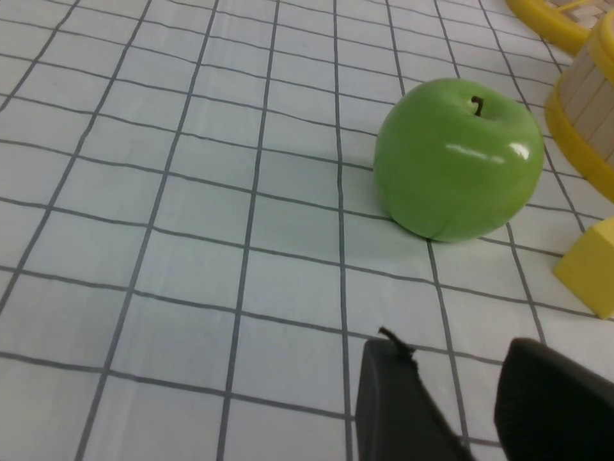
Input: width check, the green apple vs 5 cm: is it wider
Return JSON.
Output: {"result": true}
